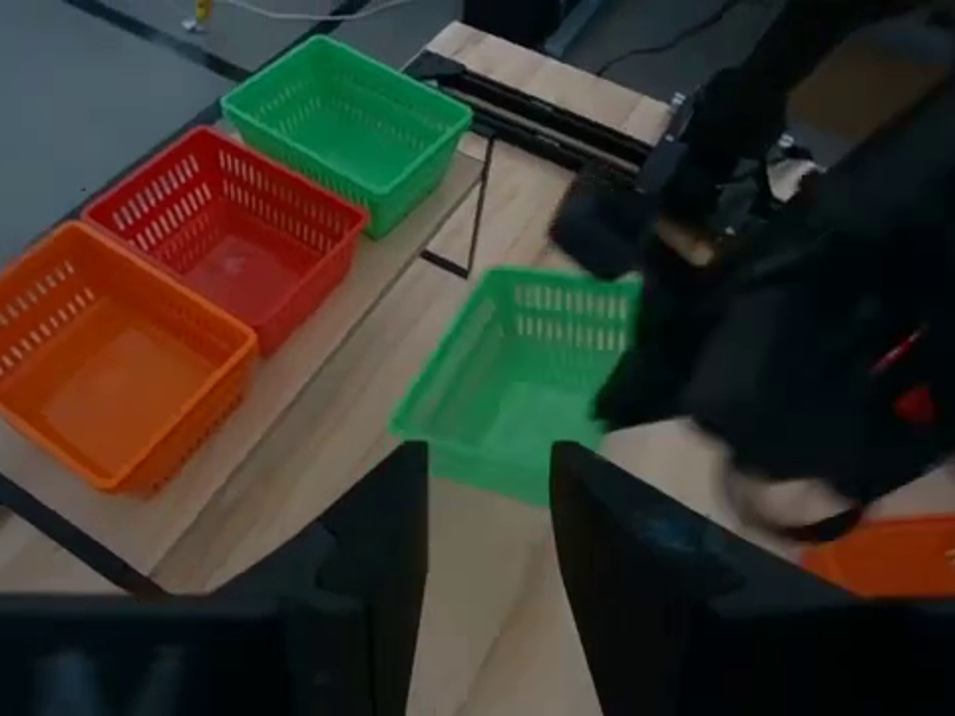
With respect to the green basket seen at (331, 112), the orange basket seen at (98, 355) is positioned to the left in the frame.
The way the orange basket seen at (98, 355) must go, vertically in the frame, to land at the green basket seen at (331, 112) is up.
